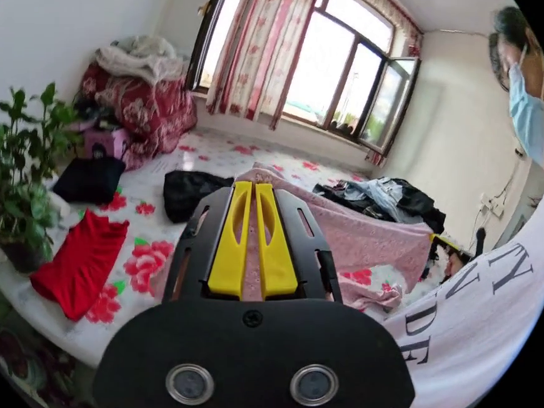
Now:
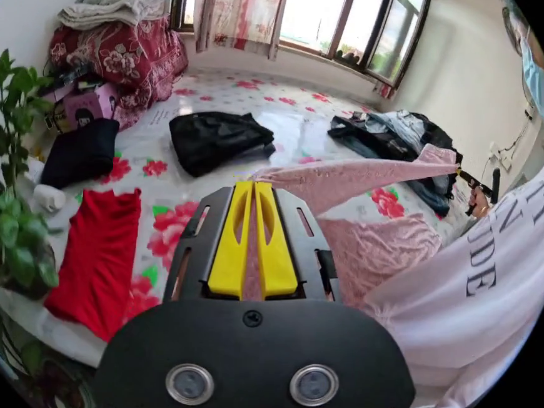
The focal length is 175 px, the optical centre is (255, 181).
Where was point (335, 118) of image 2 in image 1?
[317, 186]
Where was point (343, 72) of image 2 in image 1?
[336, 142]
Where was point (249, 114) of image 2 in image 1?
[231, 178]
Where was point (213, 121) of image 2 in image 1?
[199, 179]
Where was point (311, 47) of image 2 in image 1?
[308, 118]
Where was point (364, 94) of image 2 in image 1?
[356, 163]
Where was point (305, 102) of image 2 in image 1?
[293, 170]
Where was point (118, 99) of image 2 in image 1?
[129, 144]
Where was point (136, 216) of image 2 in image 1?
[120, 241]
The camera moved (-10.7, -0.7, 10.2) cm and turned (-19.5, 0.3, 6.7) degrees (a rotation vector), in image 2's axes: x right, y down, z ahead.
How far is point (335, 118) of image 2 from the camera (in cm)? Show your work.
Match in image 1: (317, 186)
Lens distortion: too large to triangulate
Depth by eye ≈ 102.3 cm
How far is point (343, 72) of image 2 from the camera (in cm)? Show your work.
Match in image 1: (336, 142)
Lens distortion: too large to triangulate
Depth by eye ≈ 160.7 cm
